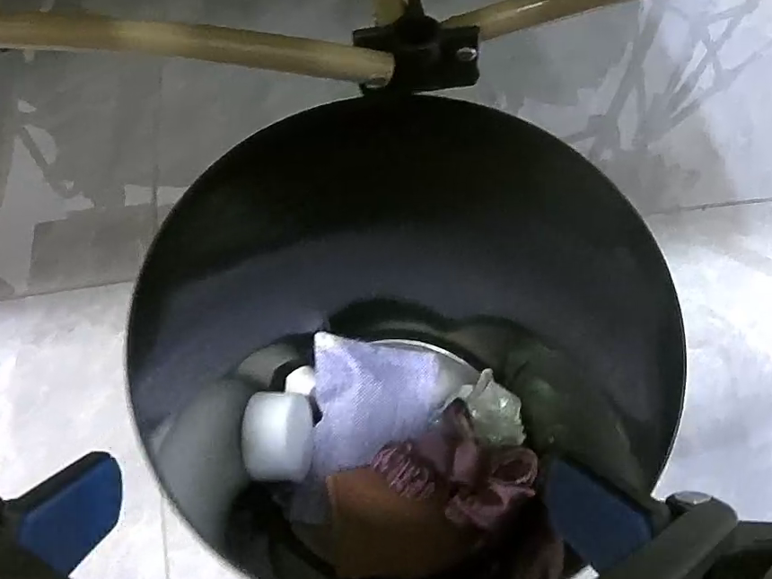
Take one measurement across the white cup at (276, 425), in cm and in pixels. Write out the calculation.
Physical size: about 6.0 cm
Endpoints: (276, 392), (276, 481)
Size in the image = 481 - 392 = 89 px
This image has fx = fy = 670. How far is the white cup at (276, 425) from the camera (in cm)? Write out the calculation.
Depth = focal length * physical size / size in the image = 670 * 6.0 / 89 = 45.2 cm
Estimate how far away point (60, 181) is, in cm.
62.4
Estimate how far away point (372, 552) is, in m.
0.420
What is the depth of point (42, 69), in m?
0.691
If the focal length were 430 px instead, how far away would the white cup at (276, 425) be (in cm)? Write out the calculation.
Depth = focal length * physical size / size in the image = 430 * 6.0 / 89 = 29.0 cm
